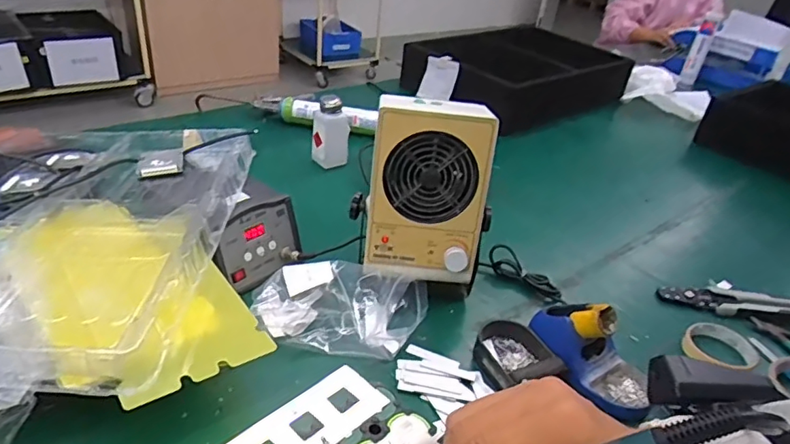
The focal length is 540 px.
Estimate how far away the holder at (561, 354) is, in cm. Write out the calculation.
Edge pixels: (476, 338), (646, 381)
Physical span ≈ 20.2 cm
Span in pixels = √((646 - 476)² + (381 - 338)²) = 175 px
Depth = focal length × physical span / span in pixels = 540 × 20.2 / 175 = 62.3 cm
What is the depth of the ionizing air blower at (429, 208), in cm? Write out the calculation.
Edge pixels: (446, 101), (415, 279)
Physical span ≈ 23.2 cm
Span in pixels = √((446 - 415)² + (279 - 101)²) = 181 px
Depth = focal length × physical span / span in pixels = 540 × 23.2 / 181 = 69.2 cm
